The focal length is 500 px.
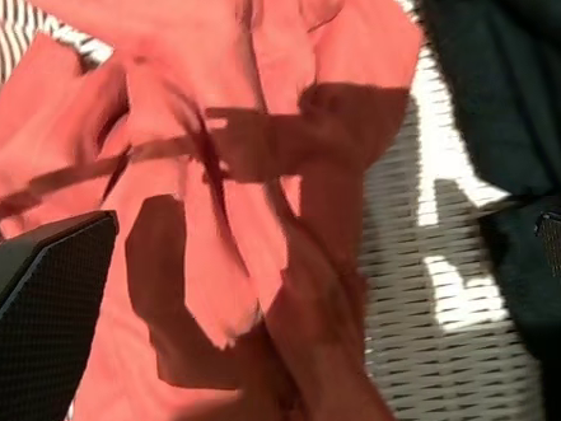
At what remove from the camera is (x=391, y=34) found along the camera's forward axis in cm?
19.2

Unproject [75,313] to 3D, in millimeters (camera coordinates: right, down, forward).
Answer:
(-37, 19, 92)

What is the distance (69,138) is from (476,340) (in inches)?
6.73

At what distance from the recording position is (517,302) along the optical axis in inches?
7.65

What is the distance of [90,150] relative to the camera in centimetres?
18.1

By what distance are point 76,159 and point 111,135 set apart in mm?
17

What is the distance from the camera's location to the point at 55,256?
85 millimetres

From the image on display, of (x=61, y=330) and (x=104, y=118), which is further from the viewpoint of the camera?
(x=104, y=118)

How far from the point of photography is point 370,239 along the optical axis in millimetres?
202

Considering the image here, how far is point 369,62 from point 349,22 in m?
0.018

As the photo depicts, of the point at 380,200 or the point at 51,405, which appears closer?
the point at 51,405

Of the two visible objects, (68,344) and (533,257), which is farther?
(533,257)

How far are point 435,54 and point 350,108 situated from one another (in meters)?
0.046

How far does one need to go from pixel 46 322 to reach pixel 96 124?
4.56 inches

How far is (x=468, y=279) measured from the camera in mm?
199

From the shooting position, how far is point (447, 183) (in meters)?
0.201

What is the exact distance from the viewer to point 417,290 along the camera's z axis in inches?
7.90

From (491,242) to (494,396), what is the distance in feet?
0.192

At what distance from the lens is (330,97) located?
0.186 metres

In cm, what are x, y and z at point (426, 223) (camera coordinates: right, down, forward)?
(5.8, 0.5, 20.1)

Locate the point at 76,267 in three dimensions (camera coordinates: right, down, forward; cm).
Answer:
(-3.7, 1.0, 9.2)
